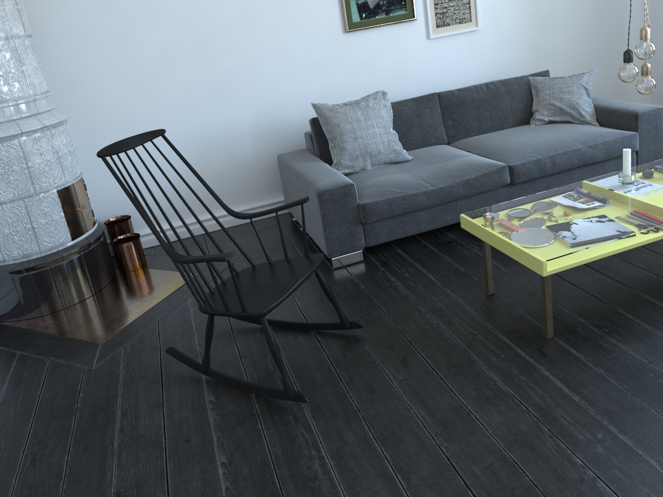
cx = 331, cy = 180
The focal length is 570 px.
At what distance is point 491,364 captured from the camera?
222 centimetres

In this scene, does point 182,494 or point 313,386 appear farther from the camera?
point 313,386

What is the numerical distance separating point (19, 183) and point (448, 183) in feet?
7.75

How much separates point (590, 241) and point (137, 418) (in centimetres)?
993

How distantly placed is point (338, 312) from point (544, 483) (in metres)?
1.09

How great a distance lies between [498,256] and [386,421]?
4.43 ft

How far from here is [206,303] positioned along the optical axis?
2.35 metres

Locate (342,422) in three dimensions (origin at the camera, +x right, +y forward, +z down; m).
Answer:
(0.04, 2.04, 0.87)

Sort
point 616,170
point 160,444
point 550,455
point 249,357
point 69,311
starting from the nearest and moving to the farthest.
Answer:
point 550,455
point 160,444
point 249,357
point 69,311
point 616,170

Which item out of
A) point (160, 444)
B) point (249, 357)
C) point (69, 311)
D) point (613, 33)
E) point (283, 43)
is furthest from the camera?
point (613, 33)

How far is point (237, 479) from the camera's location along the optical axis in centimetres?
186

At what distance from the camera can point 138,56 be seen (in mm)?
3703

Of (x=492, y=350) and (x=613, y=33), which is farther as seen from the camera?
(x=613, y=33)

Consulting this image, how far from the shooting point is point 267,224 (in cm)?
409

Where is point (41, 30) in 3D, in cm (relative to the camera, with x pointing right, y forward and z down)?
(-178, 350, -92)

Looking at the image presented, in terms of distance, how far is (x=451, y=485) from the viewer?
5.61 feet

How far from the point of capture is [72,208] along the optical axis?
329 centimetres

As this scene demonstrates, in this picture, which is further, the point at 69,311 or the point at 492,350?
the point at 69,311

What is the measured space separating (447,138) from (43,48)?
2711mm

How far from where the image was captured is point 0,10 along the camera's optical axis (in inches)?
116

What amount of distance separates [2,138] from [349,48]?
2.30m

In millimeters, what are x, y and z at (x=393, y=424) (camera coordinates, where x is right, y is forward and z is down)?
(216, 1993, 852)

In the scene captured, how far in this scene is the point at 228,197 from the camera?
411 centimetres
